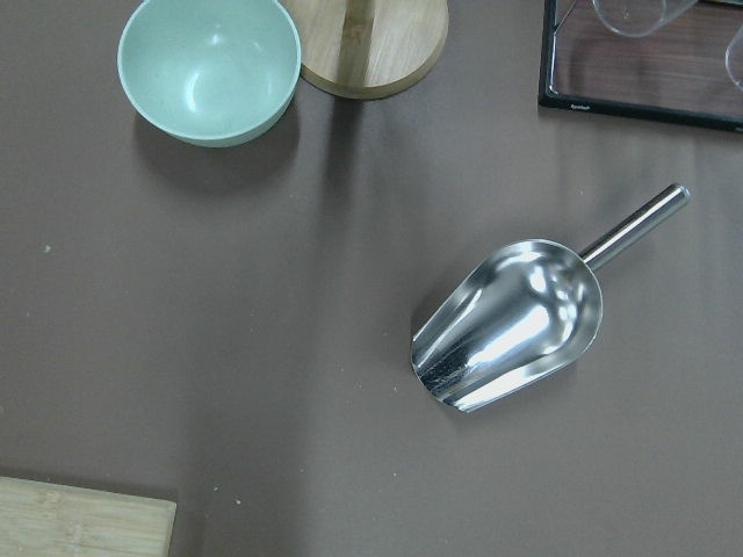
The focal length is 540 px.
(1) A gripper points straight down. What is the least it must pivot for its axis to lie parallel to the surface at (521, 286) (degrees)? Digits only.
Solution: 85
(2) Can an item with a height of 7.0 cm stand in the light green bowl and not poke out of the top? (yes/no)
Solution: no
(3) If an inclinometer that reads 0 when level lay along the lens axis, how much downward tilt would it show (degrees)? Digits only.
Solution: 80
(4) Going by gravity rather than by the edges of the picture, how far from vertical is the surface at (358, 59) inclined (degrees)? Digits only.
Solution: 89
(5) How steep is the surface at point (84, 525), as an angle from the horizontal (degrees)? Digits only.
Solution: 1
